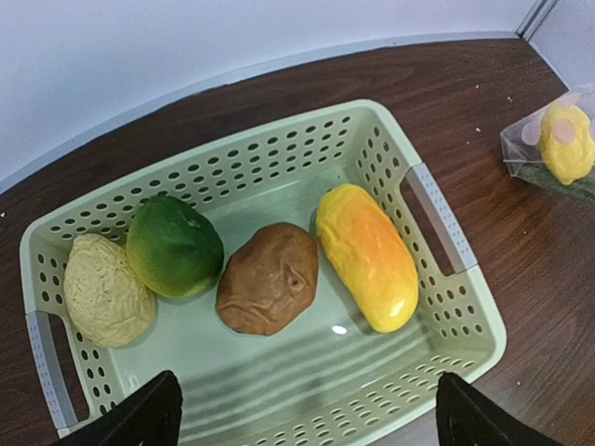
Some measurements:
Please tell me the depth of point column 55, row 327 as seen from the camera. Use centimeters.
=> 16.7 centimeters
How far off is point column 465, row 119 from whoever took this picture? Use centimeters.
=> 33.5 centimeters
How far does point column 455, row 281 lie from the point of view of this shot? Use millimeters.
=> 196 millimeters
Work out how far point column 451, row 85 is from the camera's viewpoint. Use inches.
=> 13.9 inches
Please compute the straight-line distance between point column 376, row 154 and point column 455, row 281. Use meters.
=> 0.114 meters
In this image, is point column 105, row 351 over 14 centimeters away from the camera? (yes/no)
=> Yes
